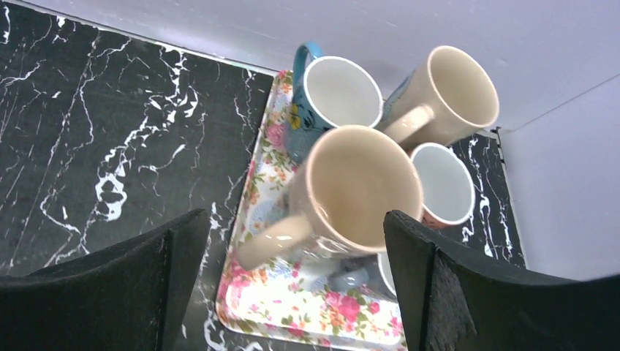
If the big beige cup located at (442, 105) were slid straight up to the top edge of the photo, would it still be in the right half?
yes

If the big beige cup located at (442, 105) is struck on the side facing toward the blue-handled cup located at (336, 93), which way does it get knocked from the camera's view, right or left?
right

